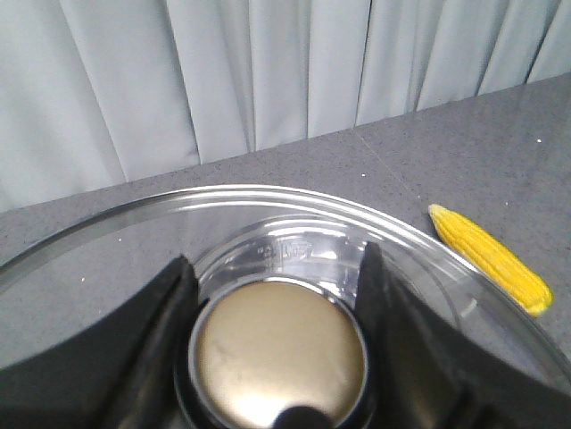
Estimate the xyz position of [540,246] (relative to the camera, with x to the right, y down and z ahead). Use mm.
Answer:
(325, 66, 564)

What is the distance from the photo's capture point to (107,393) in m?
0.064

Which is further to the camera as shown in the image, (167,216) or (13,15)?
(13,15)

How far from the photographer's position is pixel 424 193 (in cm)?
64.7

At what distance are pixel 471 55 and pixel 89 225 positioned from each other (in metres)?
0.775

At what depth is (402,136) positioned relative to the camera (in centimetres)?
75.9

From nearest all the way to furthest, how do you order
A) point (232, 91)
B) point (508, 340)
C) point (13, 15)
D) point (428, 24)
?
point (508, 340) < point (13, 15) < point (232, 91) < point (428, 24)

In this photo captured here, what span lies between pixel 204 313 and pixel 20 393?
0.142 feet

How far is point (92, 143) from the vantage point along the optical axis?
0.611m

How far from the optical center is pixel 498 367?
0.073 metres

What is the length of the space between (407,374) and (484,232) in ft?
1.600

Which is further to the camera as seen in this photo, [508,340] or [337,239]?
[337,239]

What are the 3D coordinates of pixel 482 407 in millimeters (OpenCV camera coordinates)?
(28, 31, 64)

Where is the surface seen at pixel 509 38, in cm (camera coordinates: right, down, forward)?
(39.6, -27.5, 78.2)

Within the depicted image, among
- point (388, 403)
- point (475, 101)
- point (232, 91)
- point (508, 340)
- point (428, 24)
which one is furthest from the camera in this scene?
point (475, 101)

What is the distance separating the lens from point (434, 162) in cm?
70.1

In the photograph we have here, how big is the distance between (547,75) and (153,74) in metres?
0.773

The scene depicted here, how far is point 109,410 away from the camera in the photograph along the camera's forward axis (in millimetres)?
65

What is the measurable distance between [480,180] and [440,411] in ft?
2.146

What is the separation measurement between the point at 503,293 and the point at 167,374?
0.412 feet

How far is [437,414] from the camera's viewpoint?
73mm

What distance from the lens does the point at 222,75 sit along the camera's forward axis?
616 mm

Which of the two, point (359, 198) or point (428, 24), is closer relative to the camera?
point (359, 198)
